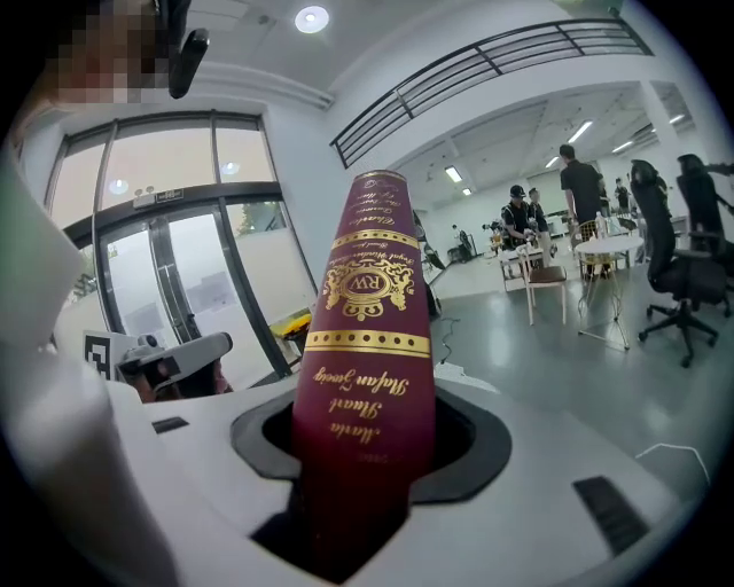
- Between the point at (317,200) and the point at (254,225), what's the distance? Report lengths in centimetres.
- ~108 cm
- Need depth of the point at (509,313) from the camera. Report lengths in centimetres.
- ~168 cm
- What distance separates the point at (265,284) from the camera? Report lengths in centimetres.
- ~218 cm
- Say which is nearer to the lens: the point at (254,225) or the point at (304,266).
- The point at (254,225)
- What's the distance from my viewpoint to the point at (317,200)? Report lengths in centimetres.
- ~260 cm
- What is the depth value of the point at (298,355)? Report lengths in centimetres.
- ~213 cm
